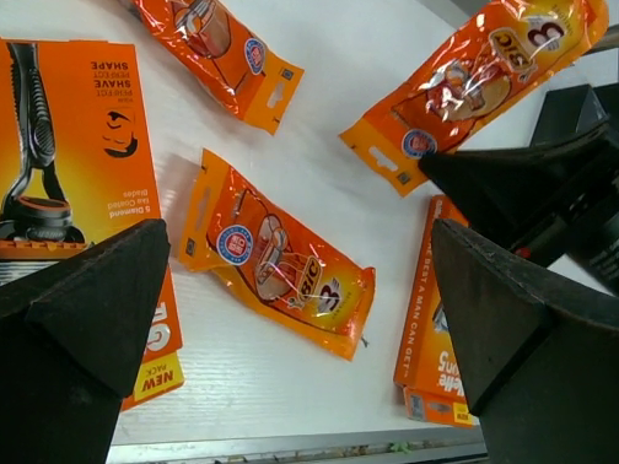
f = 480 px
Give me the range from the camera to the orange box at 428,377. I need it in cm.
About 41.0 cm from the camera.
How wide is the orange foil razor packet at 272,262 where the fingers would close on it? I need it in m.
My estimate is 0.067 m.
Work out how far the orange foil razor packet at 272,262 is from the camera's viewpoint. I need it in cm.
32.8 cm, roughly.
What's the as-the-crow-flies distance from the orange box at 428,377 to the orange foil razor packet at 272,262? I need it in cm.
It's about 18.9 cm.
